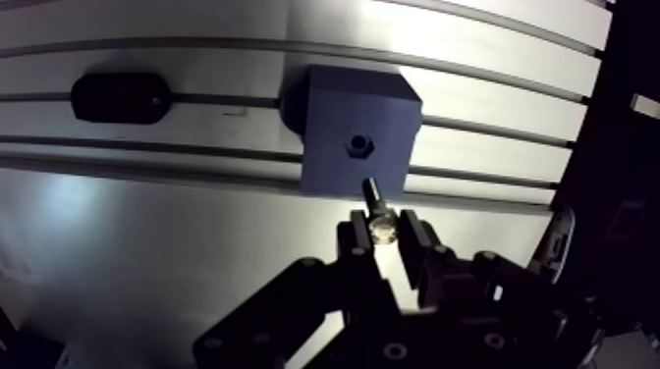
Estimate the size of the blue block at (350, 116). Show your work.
True size ≈ 9.6 cm
Endpoints: (342, 196), (355, 70)
Apparent size = √((355 - 342)² + (196 - 70)²) = 127 px
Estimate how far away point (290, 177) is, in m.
0.349
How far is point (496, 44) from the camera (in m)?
0.275
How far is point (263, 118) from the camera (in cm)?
31.6
